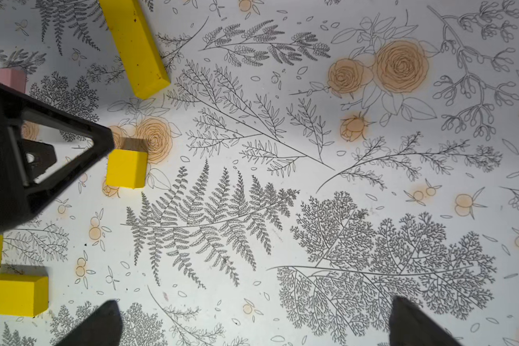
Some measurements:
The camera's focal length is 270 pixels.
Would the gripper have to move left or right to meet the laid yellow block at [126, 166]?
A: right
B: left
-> B
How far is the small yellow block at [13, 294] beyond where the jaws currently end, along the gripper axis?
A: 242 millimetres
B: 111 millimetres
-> B
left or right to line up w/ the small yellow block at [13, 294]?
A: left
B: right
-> A
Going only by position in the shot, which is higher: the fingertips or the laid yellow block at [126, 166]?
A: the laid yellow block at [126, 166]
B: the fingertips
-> A
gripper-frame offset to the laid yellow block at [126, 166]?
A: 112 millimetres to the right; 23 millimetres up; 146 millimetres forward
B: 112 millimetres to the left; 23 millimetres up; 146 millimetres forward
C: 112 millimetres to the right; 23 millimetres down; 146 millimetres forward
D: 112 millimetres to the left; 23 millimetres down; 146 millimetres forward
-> D
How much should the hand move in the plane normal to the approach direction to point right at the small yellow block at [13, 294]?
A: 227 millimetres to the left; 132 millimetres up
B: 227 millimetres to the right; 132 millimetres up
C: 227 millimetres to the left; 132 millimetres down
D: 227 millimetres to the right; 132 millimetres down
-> C
